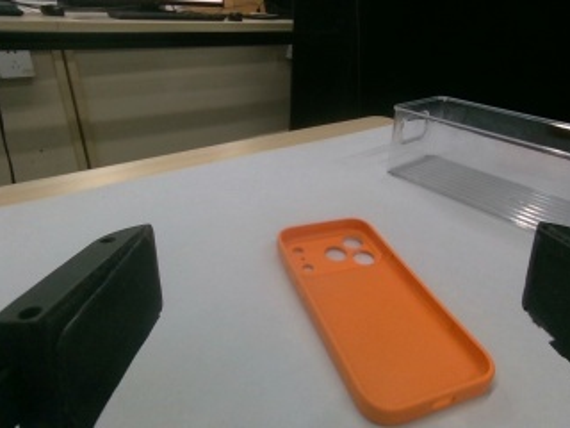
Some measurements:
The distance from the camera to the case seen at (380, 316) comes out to 0.23m.
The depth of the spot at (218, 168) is 0.42m.
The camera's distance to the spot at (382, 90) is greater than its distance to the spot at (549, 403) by 1.19m.
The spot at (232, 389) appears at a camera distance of 0.19m.
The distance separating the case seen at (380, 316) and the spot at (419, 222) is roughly 0.13m.
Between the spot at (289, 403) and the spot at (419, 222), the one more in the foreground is the spot at (289, 403).
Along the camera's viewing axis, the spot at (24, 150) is 1.27m out.
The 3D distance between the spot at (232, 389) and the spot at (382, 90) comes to 1.36m.
